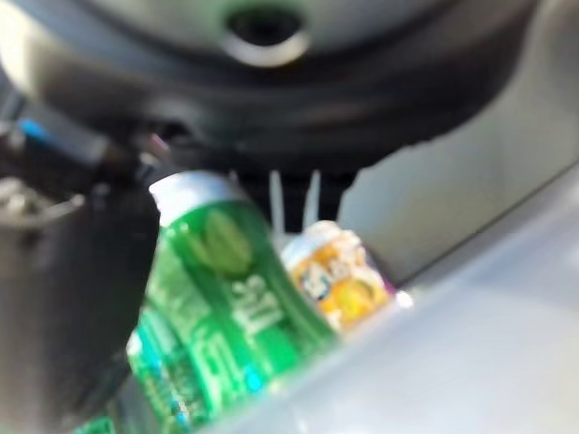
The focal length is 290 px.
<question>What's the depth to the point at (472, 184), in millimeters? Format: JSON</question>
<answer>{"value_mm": 253}</answer>
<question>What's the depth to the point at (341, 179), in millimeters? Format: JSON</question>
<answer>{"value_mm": 105}</answer>
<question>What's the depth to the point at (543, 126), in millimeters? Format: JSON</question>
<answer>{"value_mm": 232}</answer>
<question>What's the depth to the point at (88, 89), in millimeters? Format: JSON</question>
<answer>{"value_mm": 51}</answer>
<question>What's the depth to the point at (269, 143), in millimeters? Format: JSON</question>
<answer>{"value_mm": 63}</answer>
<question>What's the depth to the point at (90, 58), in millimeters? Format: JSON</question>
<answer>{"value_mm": 46}</answer>
